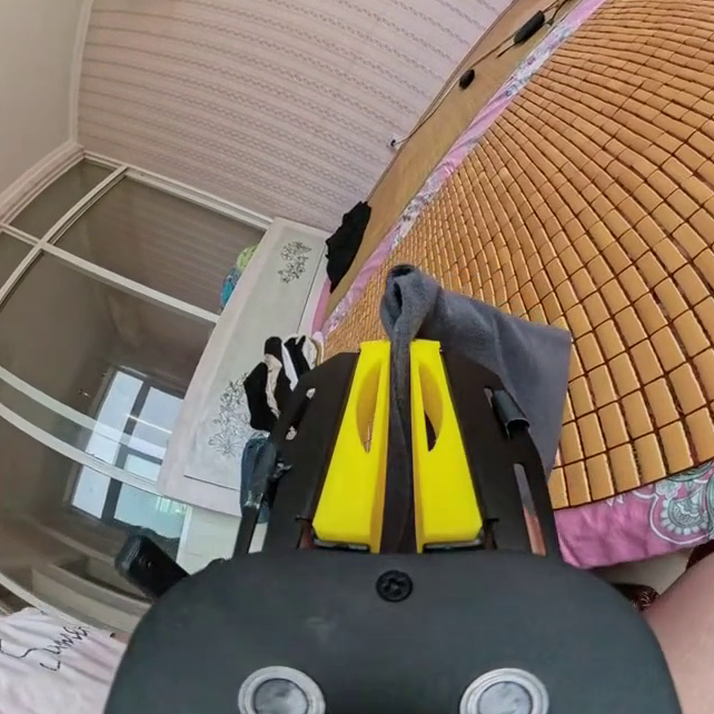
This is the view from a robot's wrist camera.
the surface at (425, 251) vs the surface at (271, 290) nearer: surface at (425, 251)
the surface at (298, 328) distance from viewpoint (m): 1.82
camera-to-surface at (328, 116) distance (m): 1.62
